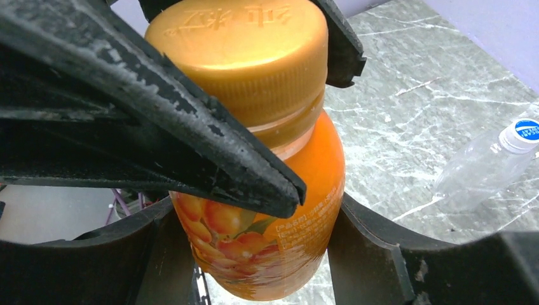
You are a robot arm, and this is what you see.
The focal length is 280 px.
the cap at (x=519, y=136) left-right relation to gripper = right
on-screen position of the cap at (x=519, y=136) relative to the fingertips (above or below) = above
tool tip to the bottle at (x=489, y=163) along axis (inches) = 4.6
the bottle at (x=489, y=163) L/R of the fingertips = right
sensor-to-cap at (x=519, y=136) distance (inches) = 11.0
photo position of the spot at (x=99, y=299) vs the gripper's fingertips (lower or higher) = lower
